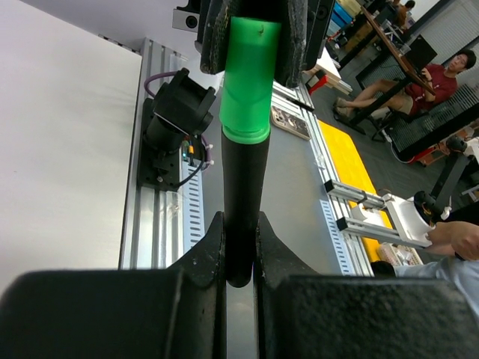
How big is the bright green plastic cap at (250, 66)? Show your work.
Physical size ≈ 3.5 cm
Edges: (242, 143), (255, 19)
Size in the image = √((255 − 242)² + (143 − 19)²) = 125 px
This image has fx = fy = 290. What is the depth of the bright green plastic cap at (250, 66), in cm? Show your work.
Distance from the camera = focal length × physical size ÷ size in the image = 290 × 3.5 ÷ 125 = 8.1 cm
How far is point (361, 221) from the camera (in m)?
0.767
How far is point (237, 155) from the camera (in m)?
0.098
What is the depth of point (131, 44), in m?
0.686
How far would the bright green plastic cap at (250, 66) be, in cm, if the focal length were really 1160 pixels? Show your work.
Distance from the camera = focal length × physical size ÷ size in the image = 1160 × 3.5 ÷ 125 = 32.5 cm
